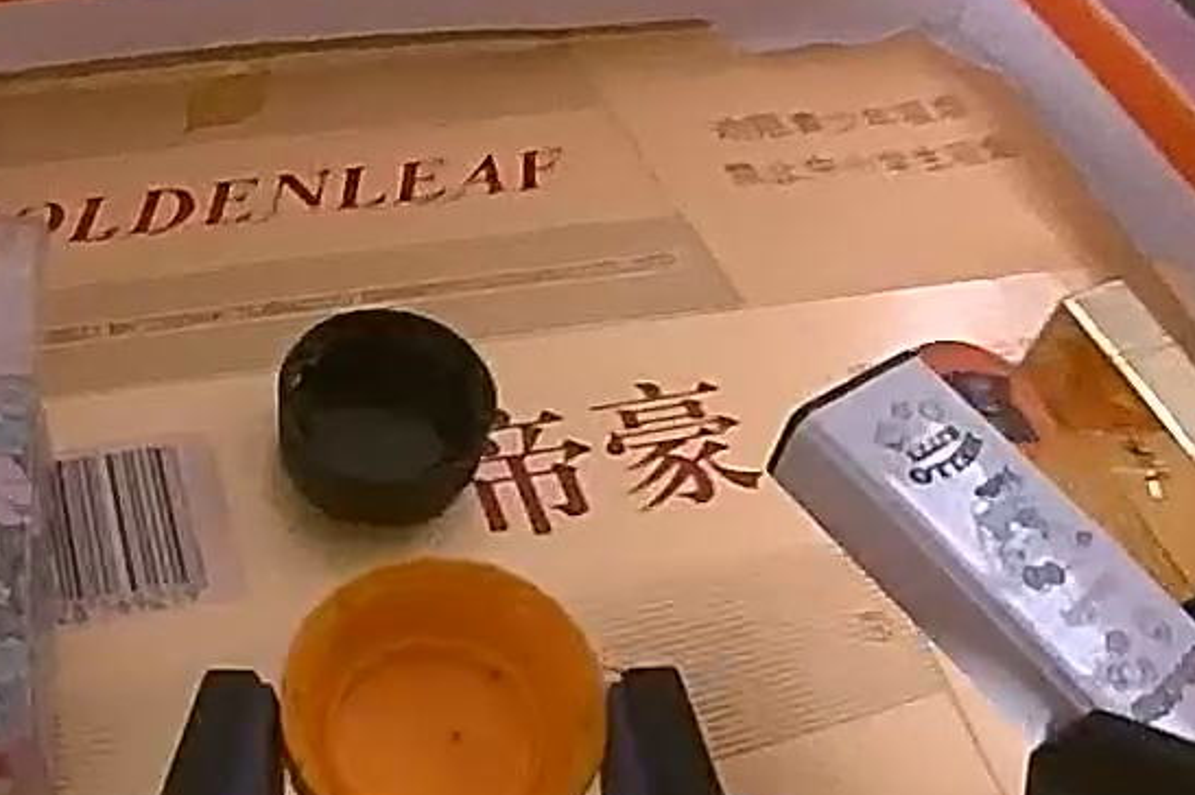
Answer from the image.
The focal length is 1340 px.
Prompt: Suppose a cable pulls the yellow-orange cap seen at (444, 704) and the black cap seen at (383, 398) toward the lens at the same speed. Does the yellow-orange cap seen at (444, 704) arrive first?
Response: Yes

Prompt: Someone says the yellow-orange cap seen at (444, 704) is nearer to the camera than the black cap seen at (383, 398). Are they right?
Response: Yes

